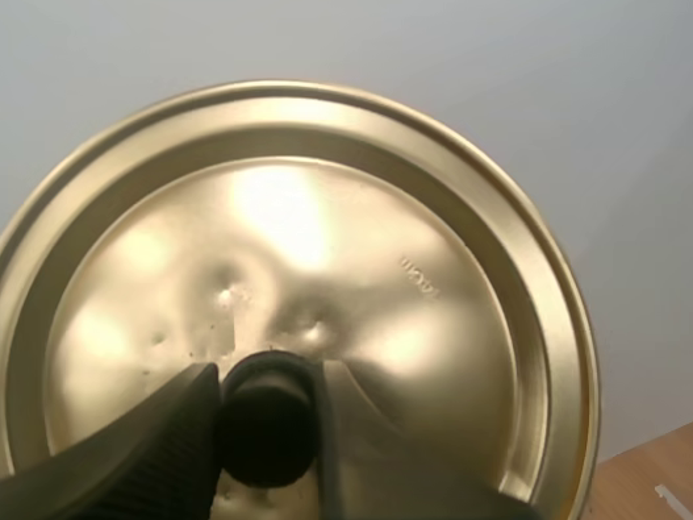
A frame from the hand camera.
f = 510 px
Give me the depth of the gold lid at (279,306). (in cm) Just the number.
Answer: 14.0
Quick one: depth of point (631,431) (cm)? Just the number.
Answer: 65.9
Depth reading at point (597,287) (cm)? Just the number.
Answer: 55.8
